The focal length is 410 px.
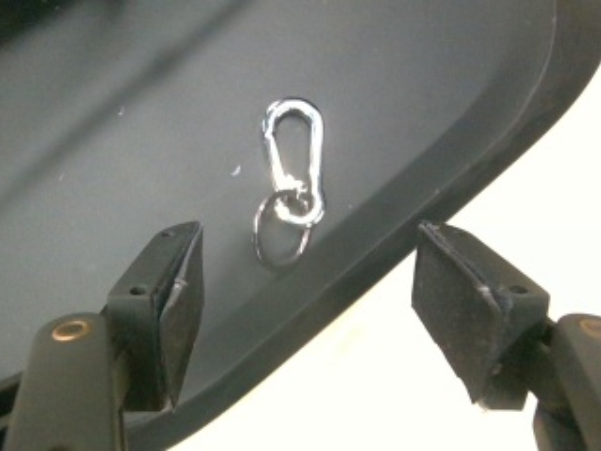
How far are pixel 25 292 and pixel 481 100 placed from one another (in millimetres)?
191

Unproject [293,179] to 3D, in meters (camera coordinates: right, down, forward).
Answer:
(-0.003, -0.018, 0.157)

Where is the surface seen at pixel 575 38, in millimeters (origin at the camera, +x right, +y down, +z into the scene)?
(109, -74, 169)

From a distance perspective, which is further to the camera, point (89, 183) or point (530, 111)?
point (530, 111)

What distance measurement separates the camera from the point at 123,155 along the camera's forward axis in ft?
0.483

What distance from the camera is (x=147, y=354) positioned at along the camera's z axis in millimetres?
69

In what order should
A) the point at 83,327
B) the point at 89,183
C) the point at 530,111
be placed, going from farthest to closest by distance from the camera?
the point at 530,111 → the point at 89,183 → the point at 83,327

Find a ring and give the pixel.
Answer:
(280, 233)

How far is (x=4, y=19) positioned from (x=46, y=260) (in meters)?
0.087

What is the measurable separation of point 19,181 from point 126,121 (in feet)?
0.146

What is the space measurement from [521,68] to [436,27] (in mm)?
39

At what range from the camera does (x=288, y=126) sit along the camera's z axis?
0.157 metres

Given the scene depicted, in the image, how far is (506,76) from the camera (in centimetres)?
17.2

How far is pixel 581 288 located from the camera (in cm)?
17.6

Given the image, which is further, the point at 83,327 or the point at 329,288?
the point at 329,288

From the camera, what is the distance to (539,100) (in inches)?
6.75

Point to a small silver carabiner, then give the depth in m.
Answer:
(292, 160), 0.157 m

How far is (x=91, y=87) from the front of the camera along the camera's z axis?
145 millimetres

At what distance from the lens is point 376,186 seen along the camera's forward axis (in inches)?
6.39

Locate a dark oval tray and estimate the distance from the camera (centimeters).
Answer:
[42, 177], 14.3 centimeters
